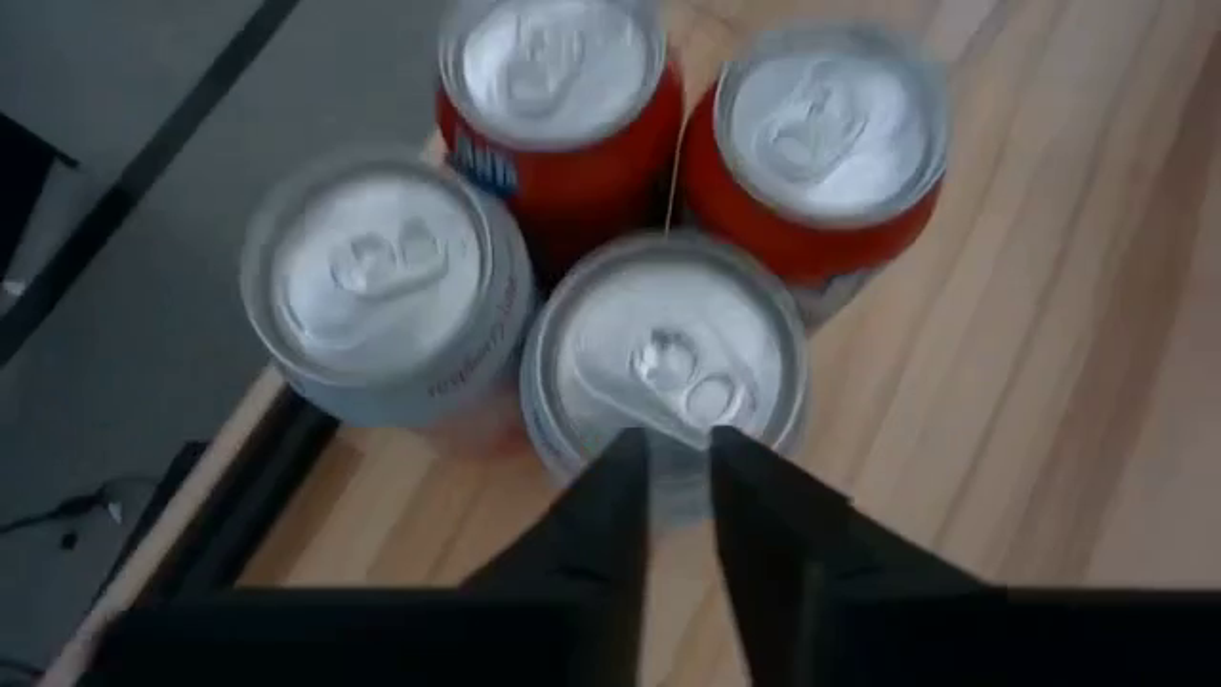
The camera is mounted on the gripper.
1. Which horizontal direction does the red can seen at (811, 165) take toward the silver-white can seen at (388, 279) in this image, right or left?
left
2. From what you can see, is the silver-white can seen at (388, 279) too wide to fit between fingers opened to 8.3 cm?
no
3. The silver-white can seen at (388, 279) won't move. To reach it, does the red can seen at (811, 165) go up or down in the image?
down
